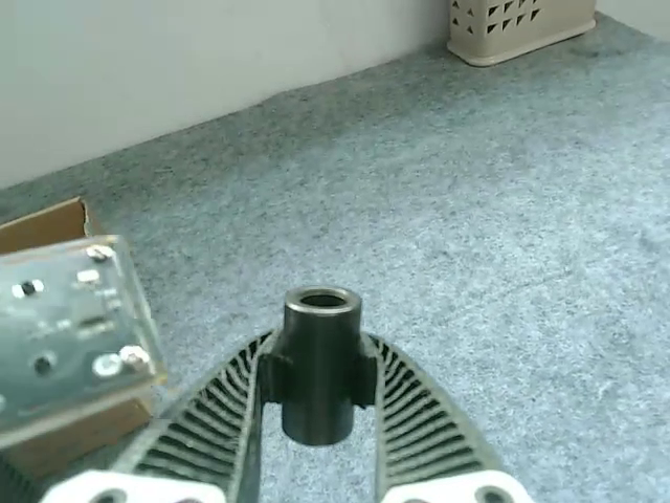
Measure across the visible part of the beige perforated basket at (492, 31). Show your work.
Real size ~ 13.3 cm
Edge pixels: (450, 33), (582, 33)
Size in the image = 582 - 450 = 132 px
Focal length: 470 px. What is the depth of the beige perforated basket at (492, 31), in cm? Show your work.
Depth = focal length * real size / size in the image = 470 * 13.3 / 132 = 47.4 cm
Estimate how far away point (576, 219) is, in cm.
31.1
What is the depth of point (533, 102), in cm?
41.0
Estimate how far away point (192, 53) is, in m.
0.418
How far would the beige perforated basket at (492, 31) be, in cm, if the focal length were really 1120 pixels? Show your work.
Depth = focal length * real size / size in the image = 1120 * 13.3 / 132 = 112.8 cm
